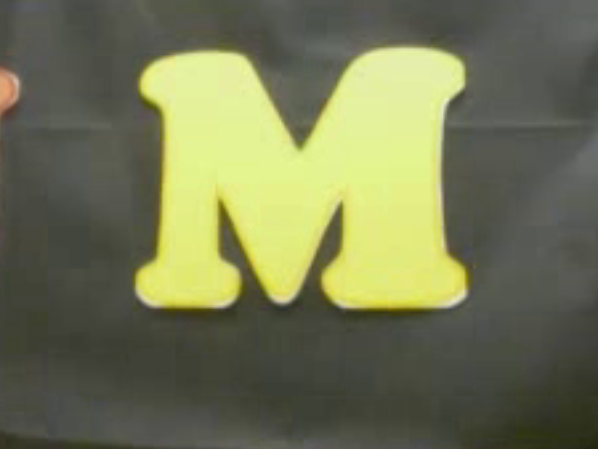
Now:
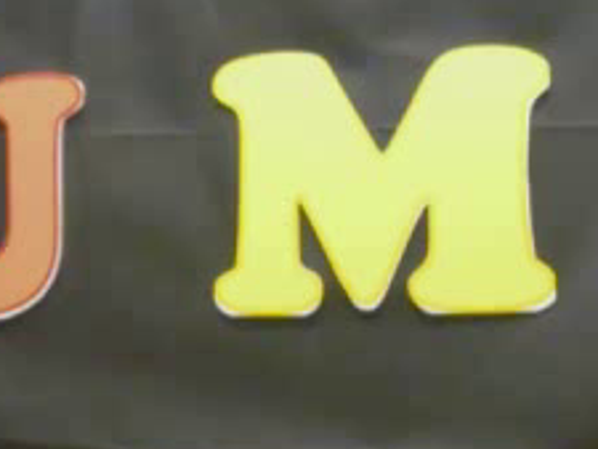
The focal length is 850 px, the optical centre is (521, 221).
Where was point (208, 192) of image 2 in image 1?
[133, 186]
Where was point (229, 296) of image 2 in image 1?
[151, 287]
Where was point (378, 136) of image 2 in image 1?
[297, 135]
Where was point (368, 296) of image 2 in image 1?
[283, 289]
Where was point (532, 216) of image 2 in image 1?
[445, 214]
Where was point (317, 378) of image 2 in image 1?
[234, 369]
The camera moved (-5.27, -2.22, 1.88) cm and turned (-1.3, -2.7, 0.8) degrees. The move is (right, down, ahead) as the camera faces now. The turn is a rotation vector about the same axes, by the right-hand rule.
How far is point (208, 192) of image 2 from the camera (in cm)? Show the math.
Same point in image 1: (133, 186)
Lens distortion: too large to triangulate
Depth by eye ≈ 84.8 cm
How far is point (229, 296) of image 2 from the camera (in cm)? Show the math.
Same point in image 1: (151, 287)
Lens distortion: too large to triangulate
Depth by eye ≈ 85.9 cm
